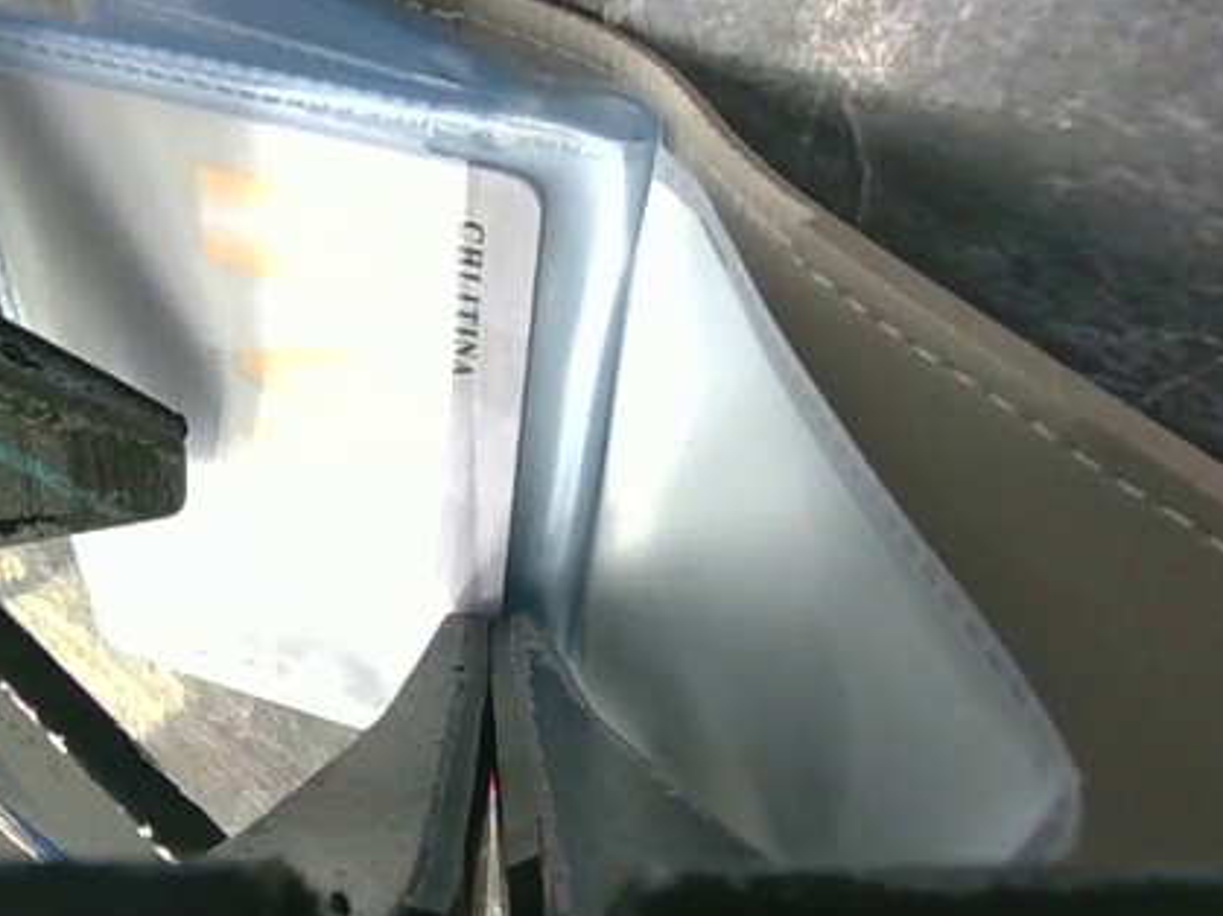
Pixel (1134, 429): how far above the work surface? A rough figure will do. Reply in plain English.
Measured up from the work surface, pixel (1134, 429) is at 0cm.
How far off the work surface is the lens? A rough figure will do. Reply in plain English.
The lens's height over the work surface is 9cm.
